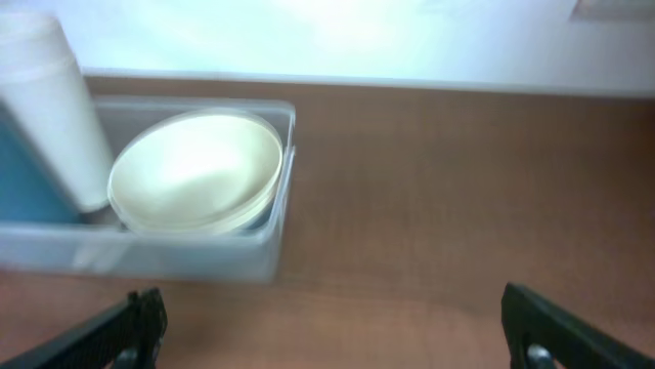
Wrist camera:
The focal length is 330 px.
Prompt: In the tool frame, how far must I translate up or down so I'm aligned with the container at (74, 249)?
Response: down by 110 millimetres

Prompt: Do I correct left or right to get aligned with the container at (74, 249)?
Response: left

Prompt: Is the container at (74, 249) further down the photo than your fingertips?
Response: no

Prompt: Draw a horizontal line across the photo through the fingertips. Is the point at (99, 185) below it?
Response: no

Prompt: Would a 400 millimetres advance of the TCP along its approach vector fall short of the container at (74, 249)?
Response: no

